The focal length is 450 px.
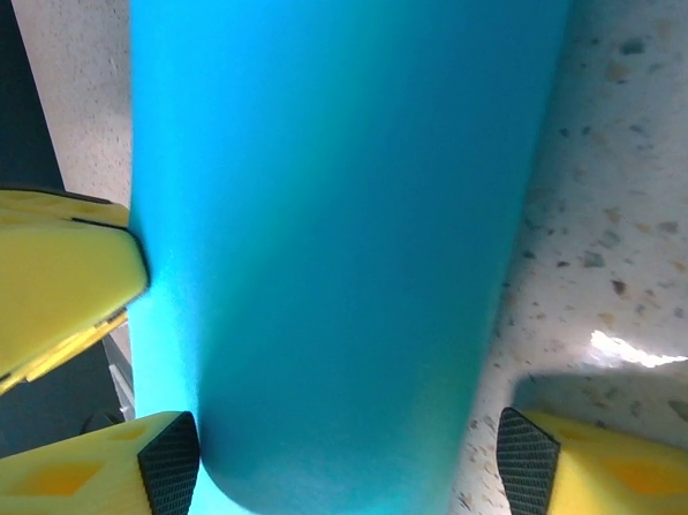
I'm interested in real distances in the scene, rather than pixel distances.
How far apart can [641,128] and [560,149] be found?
0.47 inches

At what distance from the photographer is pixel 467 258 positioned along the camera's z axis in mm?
81

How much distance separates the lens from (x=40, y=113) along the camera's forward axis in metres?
0.527

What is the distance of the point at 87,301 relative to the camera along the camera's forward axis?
10.2cm

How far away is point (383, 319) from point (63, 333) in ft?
0.237

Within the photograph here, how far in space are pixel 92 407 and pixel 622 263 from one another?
77.5 centimetres

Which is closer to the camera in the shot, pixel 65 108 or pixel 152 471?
pixel 152 471

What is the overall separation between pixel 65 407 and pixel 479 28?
76.6 cm

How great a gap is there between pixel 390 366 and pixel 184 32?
0.072m

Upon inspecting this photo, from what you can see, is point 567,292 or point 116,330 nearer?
point 567,292

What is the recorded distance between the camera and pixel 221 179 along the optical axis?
84mm

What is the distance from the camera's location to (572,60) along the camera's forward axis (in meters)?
0.069

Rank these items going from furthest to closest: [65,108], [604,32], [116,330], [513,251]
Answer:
[116,330]
[65,108]
[513,251]
[604,32]

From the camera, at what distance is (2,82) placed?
1.654ft

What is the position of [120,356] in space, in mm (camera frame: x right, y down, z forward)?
(-277, 123, 551)

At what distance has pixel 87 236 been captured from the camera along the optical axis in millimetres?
101

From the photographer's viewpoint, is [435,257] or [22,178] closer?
[435,257]

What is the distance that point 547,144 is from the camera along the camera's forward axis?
7.5 cm

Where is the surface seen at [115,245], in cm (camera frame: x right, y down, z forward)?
(-5.3, -0.3, 10.4)

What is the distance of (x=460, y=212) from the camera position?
0.077 m

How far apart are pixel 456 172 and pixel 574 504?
5.2cm

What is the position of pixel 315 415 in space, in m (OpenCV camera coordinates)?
(-0.006, 0.033, 0.093)

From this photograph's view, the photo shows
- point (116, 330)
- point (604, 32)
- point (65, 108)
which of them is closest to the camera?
point (604, 32)
